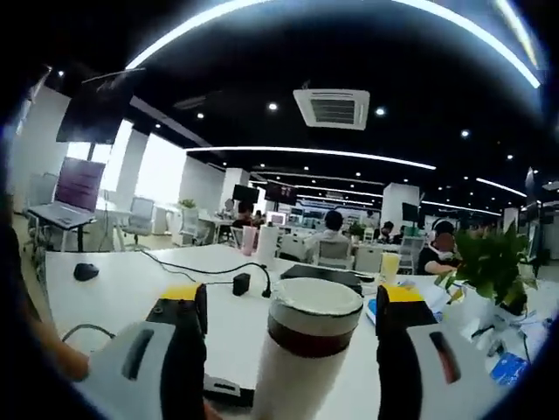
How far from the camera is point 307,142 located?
4.102 meters

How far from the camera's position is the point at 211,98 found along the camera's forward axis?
2.785 metres

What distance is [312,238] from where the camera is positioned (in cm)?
233.9

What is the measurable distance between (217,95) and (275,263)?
309.1 centimetres

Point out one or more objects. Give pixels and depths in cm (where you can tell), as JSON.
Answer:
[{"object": "black cable", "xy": [210, 272]}, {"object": "cup lid", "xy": [314, 308], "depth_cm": 8.4}]

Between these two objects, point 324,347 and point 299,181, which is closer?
point 324,347

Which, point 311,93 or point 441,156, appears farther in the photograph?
point 441,156

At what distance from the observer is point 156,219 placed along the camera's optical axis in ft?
11.587

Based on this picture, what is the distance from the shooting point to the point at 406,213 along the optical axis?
301.0cm

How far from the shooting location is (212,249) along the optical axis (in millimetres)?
1049

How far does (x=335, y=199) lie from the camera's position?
18.491ft

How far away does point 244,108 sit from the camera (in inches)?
120.81

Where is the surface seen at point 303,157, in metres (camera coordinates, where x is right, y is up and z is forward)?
(0.401, 1.290, 5.041)

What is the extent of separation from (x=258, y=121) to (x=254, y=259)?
322.8cm

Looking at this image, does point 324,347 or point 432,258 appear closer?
point 324,347

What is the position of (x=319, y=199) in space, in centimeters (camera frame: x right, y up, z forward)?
(94.4, 16.1, 575.0)

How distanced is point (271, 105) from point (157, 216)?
11.521 feet

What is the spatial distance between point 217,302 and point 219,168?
6.738 meters
